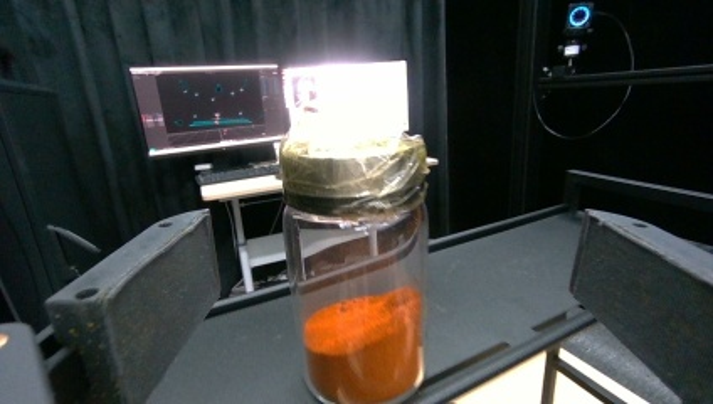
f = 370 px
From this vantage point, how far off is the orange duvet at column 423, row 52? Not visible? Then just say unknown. unknown
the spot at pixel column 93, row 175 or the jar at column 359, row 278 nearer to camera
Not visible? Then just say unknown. The jar at column 359, row 278.
